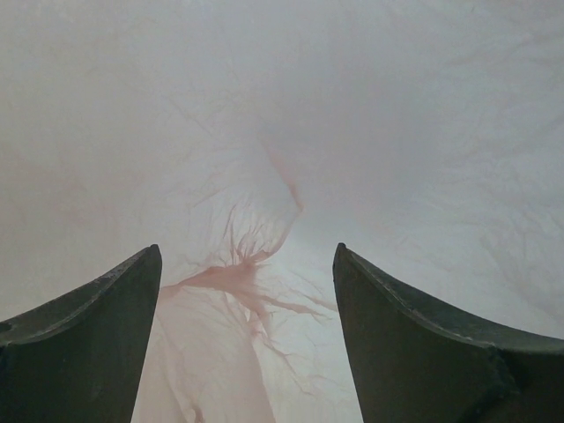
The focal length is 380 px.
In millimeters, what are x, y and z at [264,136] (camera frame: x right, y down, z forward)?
(-15, -62, 316)

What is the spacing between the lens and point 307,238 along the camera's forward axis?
33.5cm

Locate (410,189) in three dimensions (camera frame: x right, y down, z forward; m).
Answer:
(0.098, -0.017, 0.303)

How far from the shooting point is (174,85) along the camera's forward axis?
31.9 cm

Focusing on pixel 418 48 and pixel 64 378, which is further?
pixel 418 48

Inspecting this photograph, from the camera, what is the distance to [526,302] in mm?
309

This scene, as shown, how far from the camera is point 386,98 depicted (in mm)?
287

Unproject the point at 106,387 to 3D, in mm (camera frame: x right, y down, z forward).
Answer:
(-43, 43, 89)

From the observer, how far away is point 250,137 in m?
0.319

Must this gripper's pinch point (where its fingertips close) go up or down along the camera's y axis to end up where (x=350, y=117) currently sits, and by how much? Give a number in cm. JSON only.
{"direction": "up", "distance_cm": 8.9}

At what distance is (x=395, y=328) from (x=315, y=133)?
233mm

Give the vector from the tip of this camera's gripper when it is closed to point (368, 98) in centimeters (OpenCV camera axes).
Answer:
(7.9, -10.1, 14.1)

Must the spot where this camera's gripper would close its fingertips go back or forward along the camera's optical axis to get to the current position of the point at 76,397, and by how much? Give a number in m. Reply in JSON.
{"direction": "back", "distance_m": 0.076}

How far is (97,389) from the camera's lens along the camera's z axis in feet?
0.275

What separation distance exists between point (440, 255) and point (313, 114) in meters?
0.151

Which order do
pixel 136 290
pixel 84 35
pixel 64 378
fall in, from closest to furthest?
pixel 64 378
pixel 136 290
pixel 84 35

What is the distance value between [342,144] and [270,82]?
0.247 ft

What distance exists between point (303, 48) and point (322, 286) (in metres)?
0.200

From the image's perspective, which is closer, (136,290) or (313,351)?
(136,290)

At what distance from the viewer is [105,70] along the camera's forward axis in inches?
12.77

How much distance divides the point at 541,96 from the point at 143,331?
0.286m

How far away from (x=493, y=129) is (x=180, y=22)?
251 mm

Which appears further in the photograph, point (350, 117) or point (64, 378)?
point (350, 117)

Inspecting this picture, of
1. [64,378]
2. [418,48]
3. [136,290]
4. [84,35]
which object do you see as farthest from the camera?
[84,35]

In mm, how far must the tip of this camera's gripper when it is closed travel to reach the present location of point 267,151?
183

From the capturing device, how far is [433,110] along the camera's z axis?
11.13 inches

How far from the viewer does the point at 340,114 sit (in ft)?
0.975
